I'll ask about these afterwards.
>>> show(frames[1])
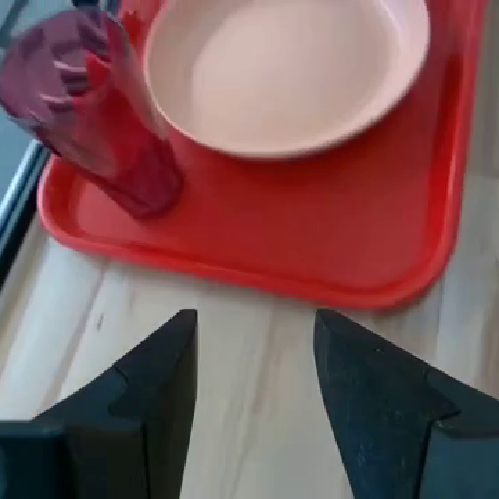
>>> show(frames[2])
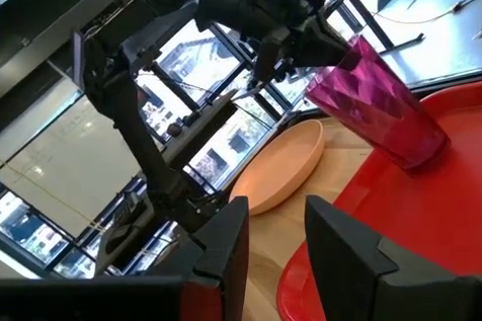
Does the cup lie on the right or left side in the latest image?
right
